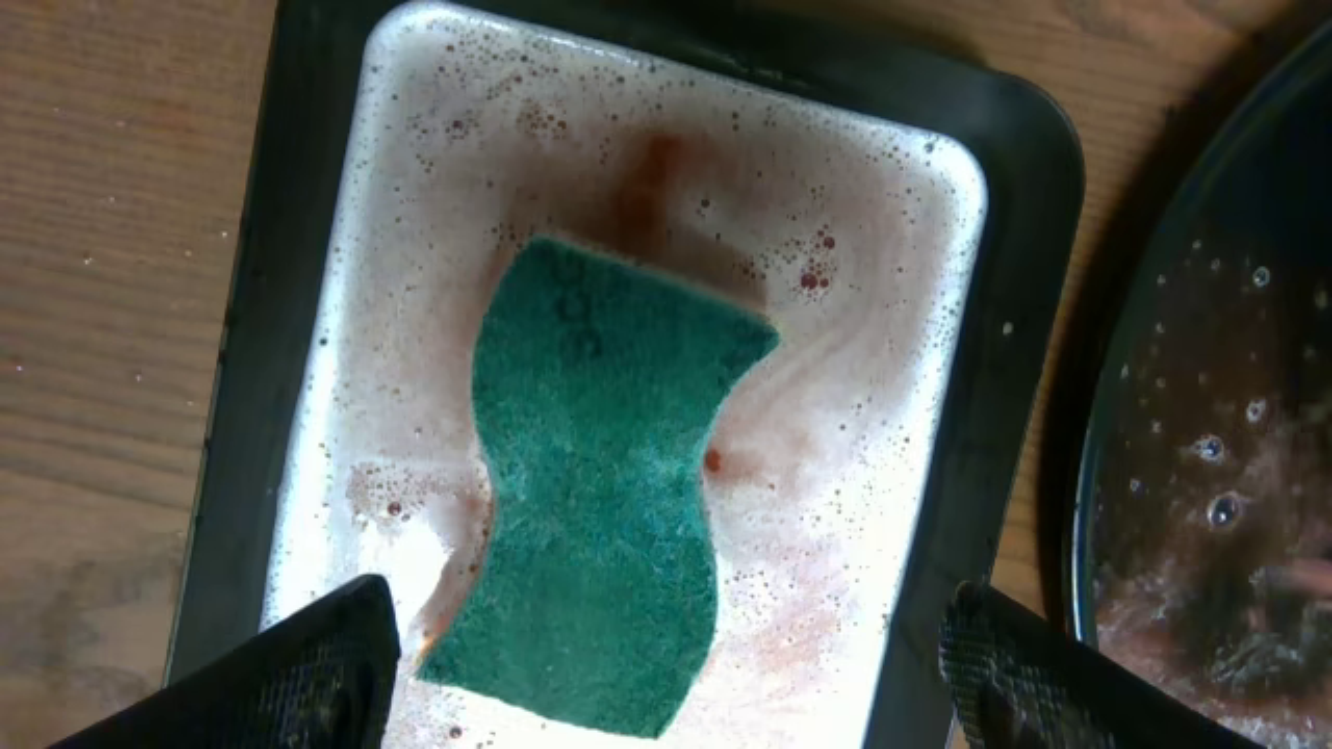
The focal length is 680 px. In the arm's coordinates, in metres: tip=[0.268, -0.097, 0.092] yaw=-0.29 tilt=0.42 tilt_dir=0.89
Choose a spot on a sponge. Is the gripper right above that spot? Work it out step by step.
Sponge: pixel (594, 489)
Spot straight below the gripper: (614, 483)
Error right in the image ≈ -0.005 m
Error up in the image ≈ -0.001 m
Image right, in the arm's axes = (cos(yaw), sin(yaw)) = (cos(-0.29), sin(-0.29)) = (0.958, -0.286)
Image up, in the arm's axes = (-sin(yaw), cos(yaw)) = (0.286, 0.958)
Move = error right * image right + error up * image up = -0.005 * (0.958, -0.286) + (-0.001) * (0.286, 0.958) = (-0.005, 0.000) m
Goal = tip + move = (0.268, -0.097) + (-0.005, 0.000) = (0.263, -0.097) m
Distance to move = sqrt((-0.005)^2 + 0.000^2) = 0.005 m
Lined up (within 0.02 m)? 0.005 < 0.02, so yes
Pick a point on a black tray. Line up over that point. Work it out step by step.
Black tray: pixel (1016, 209)
Spot straight below the gripper: (614, 483)
Error right in the image ≈ 0.117 m
Error up in the image ≈ 0.076 m
Image right, in the arm's axes = (cos(yaw), sin(yaw)) = (cos(-0.29), sin(-0.29)) = (0.958, -0.286)
Image up, in the arm's axes = (-sin(yaw), cos(yaw)) = (0.286, 0.958)
Move = error right * image right + error up * image up = 0.117 * (0.958, -0.286) + 0.076 * (0.286, 0.958) = (0.134, 0.039) m
Goal = tip + move = (0.268, -0.097) + (0.134, 0.039) = (0.402, -0.058) m
Distance to move = sqrt(0.134^2 + 0.039^2) = 0.140 m
Lined up before the move (within 0.02 m)? 0.140 >= 0.02, so no
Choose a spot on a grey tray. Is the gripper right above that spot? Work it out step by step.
Grey tray: pixel (1014, 313)
Spot straight below the gripper: (614, 483)
Error right in the image ≈ 0.119 m
Error up in the image ≈ 0.046 m
Image right, in the arm's axes = (cos(yaw), sin(yaw)) = (cos(-0.29), sin(-0.29)) = (0.958, -0.286)
Image up, in the arm's axes = (-sin(yaw), cos(yaw)) = (0.286, 0.958)
Move = error right * image right + error up * image up = 0.119 * (0.958, -0.286) + 0.046 * (0.286, 0.958) = (0.127, 0.010) m
Goal = tip + move = (0.268, -0.097) + (0.127, 0.010) = (0.395, -0.087) m
Distance to move = sqrt(0.127^2 + 0.010^2) = 0.127 m
Lined up (within 0.02 m)? 0.127 >= 0.02, so no
